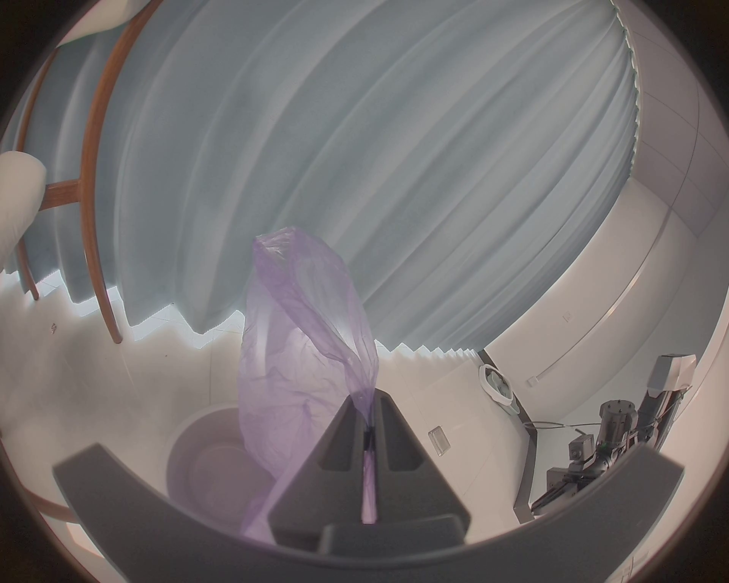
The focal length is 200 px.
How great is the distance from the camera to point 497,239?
0.619 metres

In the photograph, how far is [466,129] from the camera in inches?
13.98

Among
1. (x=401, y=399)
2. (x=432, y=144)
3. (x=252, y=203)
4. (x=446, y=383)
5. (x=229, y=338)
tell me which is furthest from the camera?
(x=446, y=383)

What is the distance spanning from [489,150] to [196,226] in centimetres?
66.5

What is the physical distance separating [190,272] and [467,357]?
1890 mm

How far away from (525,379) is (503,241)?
1614 mm

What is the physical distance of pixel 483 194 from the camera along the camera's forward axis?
18.51 inches

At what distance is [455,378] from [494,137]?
1294 millimetres

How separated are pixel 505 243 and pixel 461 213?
293 mm

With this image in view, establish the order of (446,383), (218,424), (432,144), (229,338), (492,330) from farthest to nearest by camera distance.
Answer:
(492,330) > (446,383) > (229,338) > (432,144) > (218,424)

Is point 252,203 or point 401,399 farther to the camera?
point 401,399

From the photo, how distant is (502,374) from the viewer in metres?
1.560

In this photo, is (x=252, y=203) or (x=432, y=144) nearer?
(x=252, y=203)

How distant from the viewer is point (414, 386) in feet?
2.869

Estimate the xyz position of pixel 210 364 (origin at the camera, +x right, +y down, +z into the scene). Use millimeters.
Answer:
(-405, 191, 417)

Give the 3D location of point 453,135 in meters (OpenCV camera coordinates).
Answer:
(0.218, -0.381, 0.369)

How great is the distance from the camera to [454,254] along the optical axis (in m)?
0.608

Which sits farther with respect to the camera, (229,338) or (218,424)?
(229,338)

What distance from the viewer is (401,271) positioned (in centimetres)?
63.0

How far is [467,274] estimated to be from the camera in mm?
720

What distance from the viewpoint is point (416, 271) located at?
0.633 m

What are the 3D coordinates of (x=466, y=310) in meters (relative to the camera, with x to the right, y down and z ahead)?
(0.526, 0.093, 0.933)

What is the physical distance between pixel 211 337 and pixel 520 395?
7.542 feet
